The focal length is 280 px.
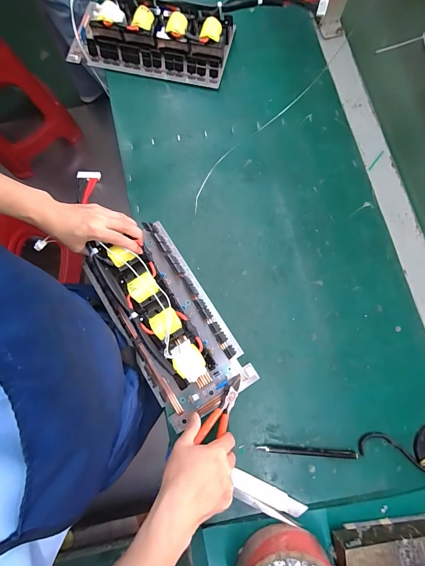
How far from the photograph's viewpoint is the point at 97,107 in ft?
4.48

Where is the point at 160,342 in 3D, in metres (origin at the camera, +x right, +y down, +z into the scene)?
(-0.071, 0.081, 0.389)

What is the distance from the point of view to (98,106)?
1.36m

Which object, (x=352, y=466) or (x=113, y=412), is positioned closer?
(x=113, y=412)

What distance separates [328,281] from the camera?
43.9 centimetres

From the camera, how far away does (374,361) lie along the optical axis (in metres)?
0.41

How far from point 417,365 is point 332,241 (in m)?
0.21

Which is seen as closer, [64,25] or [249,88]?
[249,88]

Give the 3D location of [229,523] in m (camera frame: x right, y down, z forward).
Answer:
(0.022, 0.319, 0.377)

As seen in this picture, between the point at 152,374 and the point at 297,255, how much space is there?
0.934 feet

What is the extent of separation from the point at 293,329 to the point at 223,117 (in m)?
0.38

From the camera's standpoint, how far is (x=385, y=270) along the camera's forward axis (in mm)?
435

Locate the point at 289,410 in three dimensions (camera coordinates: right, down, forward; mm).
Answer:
(109, 182, 405)

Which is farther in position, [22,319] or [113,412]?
[113,412]

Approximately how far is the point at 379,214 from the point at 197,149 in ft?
1.04

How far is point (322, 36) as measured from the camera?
525 millimetres

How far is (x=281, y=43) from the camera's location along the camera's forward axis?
518mm

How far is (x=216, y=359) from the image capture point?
1.364 ft

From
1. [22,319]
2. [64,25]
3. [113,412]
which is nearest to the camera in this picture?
[22,319]

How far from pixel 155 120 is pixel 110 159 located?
46.55 inches

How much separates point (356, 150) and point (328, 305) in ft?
0.87

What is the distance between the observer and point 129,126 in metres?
0.49

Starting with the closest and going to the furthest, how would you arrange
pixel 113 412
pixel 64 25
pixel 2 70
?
1. pixel 113 412
2. pixel 64 25
3. pixel 2 70
